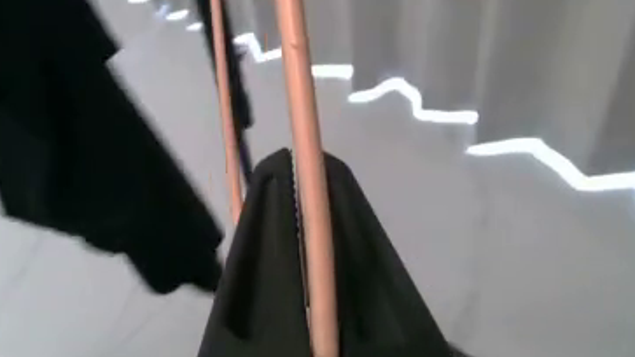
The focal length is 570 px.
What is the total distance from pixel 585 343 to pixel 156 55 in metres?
1.464

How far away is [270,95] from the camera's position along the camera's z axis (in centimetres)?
166.7

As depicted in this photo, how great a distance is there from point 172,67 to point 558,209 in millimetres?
1193

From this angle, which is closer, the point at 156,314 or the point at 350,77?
the point at 156,314

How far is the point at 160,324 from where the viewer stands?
1.216 meters

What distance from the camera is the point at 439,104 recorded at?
150.2 cm

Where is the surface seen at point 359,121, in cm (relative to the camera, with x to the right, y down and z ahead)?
(10.9, -15.5, 155.0)

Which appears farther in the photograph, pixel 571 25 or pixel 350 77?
pixel 350 77

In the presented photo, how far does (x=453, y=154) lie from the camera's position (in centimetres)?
143.7

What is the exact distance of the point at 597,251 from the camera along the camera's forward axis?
4.052 feet

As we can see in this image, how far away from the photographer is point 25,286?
4.247 ft

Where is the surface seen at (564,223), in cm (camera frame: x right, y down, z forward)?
(52.6, 9.5, 128.3)

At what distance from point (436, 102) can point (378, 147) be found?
19.1cm

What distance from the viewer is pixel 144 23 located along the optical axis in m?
1.970

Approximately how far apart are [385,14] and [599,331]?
85.3 centimetres

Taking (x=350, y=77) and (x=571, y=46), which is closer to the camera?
(x=571, y=46)

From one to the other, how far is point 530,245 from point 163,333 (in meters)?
0.810

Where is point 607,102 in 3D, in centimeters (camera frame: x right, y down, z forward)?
(57.2, -15.2, 119.1)

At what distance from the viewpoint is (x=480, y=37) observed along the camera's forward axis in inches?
50.67

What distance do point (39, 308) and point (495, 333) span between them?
0.998 meters

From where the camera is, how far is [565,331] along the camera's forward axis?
3.727ft
